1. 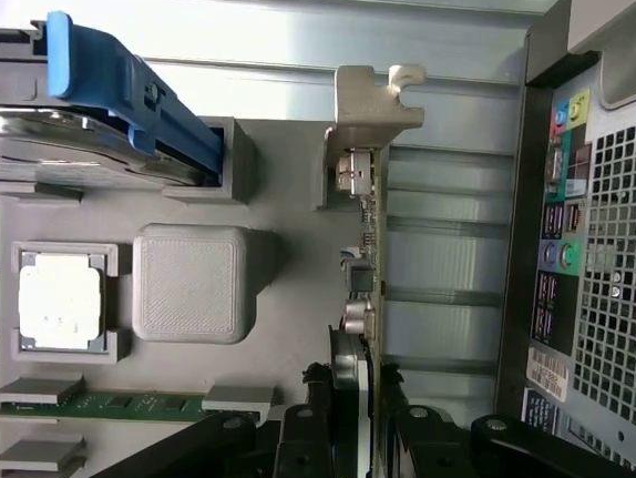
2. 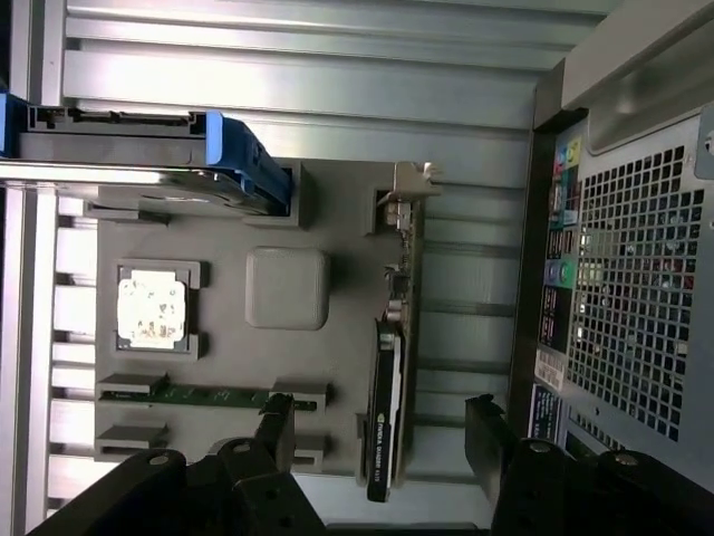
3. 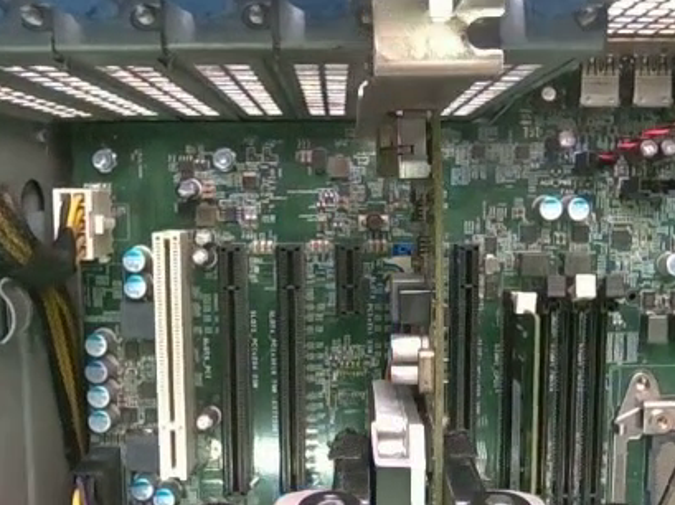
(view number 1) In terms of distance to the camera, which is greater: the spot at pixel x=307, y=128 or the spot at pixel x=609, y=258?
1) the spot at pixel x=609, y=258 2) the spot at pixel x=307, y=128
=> 2) the spot at pixel x=307, y=128
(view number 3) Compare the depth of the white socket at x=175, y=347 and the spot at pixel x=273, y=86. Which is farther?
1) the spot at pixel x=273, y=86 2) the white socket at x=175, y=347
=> 2) the white socket at x=175, y=347
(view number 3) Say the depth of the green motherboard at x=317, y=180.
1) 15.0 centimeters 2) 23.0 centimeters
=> 2) 23.0 centimeters
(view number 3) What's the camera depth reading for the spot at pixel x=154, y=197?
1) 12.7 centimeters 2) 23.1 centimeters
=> 2) 23.1 centimeters
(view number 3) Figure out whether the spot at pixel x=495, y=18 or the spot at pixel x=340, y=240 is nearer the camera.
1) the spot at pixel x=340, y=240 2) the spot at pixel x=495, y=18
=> 2) the spot at pixel x=495, y=18
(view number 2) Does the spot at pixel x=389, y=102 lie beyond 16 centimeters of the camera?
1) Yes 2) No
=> 1) Yes
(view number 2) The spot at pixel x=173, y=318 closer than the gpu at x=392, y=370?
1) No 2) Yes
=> 1) No
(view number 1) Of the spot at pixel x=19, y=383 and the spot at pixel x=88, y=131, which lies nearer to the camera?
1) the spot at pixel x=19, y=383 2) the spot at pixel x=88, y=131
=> 2) the spot at pixel x=88, y=131
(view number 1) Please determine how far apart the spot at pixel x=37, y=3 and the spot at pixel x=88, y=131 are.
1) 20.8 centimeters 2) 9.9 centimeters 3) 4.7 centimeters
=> 1) 20.8 centimeters
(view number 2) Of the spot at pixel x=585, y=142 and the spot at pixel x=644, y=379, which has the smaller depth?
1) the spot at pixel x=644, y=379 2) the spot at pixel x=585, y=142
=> 1) the spot at pixel x=644, y=379
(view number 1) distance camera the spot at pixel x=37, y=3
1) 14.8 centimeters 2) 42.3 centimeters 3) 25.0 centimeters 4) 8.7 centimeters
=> 3) 25.0 centimeters
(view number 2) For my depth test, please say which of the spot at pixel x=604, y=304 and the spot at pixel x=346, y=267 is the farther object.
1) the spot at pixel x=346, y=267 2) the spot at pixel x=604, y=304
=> 1) the spot at pixel x=346, y=267
